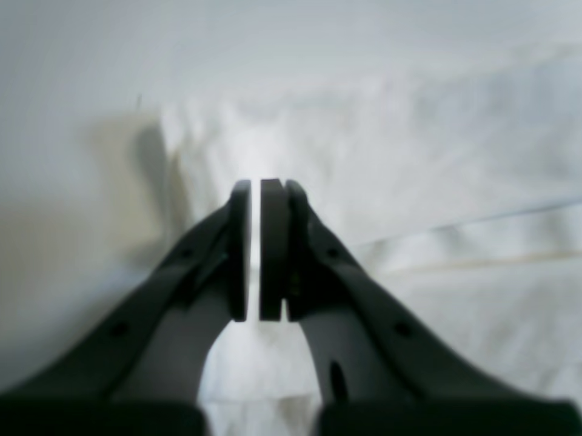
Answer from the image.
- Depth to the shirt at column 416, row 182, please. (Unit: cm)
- I'd estimate 16cm.
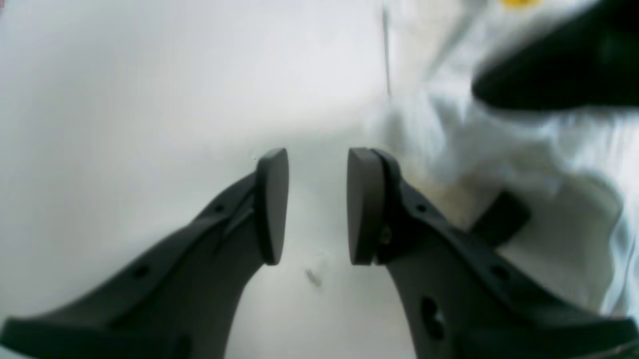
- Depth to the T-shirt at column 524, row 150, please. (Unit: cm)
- I'd estimate 20cm.
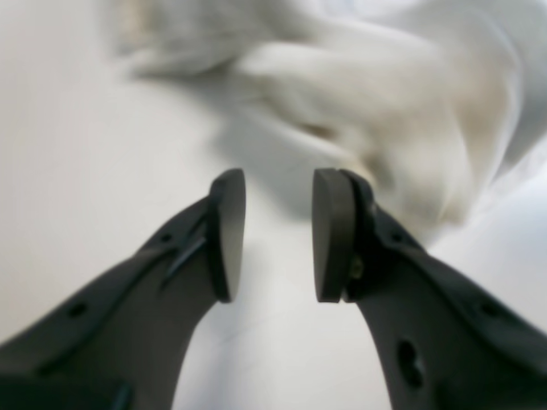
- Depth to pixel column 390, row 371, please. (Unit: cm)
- I'd estimate 8cm.
